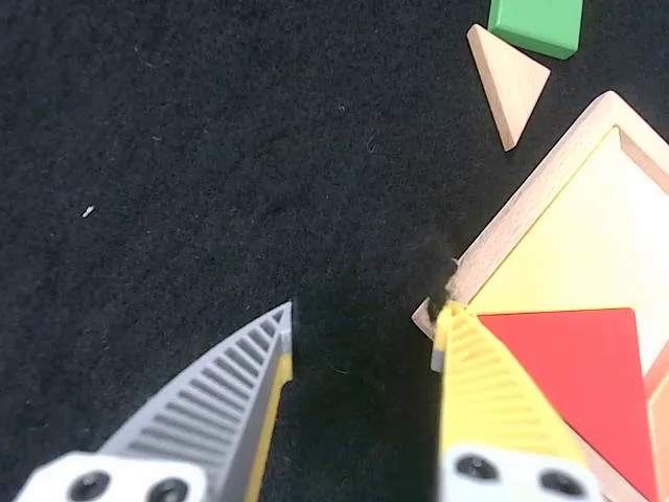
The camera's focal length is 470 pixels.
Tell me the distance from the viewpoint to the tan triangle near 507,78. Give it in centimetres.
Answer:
18 cm
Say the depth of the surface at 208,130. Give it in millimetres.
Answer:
162 mm
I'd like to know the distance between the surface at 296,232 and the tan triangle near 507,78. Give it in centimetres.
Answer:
10 cm
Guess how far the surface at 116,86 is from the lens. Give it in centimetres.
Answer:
16 cm
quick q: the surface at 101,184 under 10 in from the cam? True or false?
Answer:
True
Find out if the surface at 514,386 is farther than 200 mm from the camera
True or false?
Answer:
False
